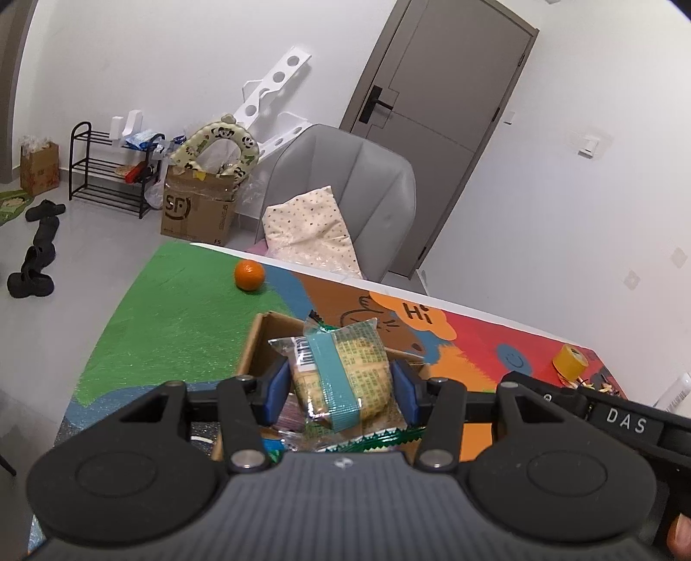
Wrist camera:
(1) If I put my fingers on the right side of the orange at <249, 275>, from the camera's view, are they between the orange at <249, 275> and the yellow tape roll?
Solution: yes
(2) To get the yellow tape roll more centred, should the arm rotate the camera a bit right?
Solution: yes
